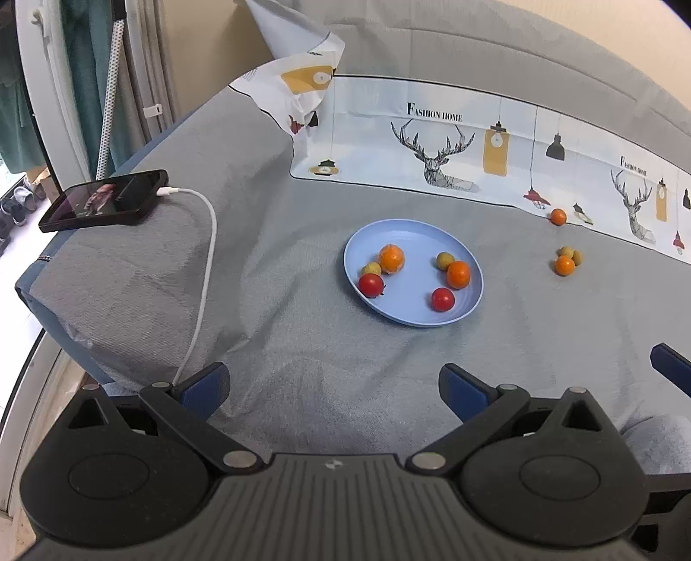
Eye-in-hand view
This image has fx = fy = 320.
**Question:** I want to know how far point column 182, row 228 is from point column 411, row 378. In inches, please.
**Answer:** About 11 in.

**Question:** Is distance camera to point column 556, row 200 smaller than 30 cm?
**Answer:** No.

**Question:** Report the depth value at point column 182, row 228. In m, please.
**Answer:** About 0.28 m.

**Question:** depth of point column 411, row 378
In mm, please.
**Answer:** About 338 mm.

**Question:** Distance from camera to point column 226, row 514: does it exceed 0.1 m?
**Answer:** No.

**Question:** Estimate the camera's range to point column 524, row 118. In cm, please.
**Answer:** About 57 cm.

